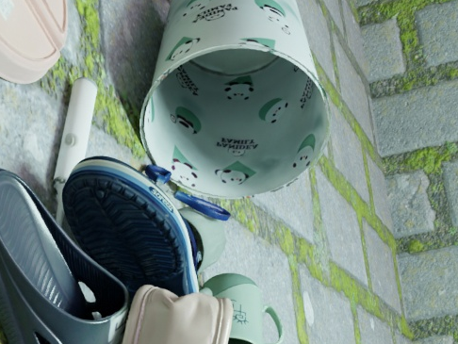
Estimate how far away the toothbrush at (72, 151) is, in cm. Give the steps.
Edges: (88, 78), (57, 221)
True size parallel to the image plane: about 14.4 cm
Apparent size = sqrt((88 - 57)^2 + (221 - 78)^2) = 146 px
Focal length: about 860 px
Distance = focal length * true size / apparent size = 860 * 14.4 / 146 = 84.8 cm
